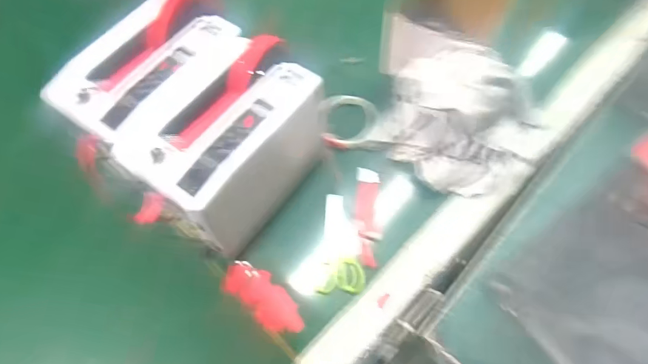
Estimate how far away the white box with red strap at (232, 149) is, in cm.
54.5
